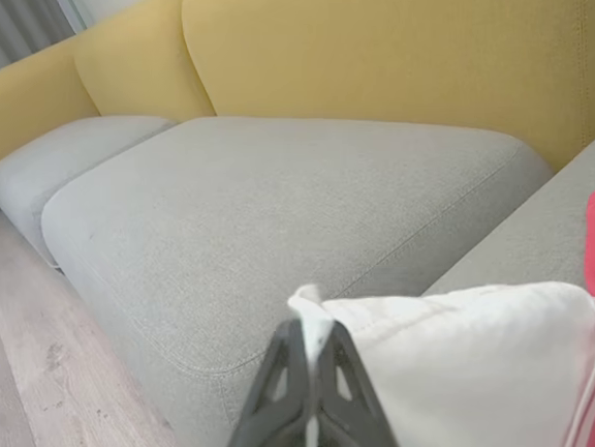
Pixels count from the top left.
I want to know how far the surface at (1, 252) is from the surface at (268, 158). I need it in mm.
roughly 2005 mm
what is distance of the surface at (184, 88) to the camera
I need it in mm.
roughly 1604 mm
Length of the straight line joining the surface at (184, 88) and the surface at (293, 401)? I need it in mm.
roughly 1623 mm
If you stretched a string from the surface at (583, 123) straight to the surface at (397, 142), how long would it be? I need it in mm.
roughly 250 mm
Tell me the depth offset from the surface at (583, 123) to the surface at (268, 158). I need it in mm.
roughly 162 mm
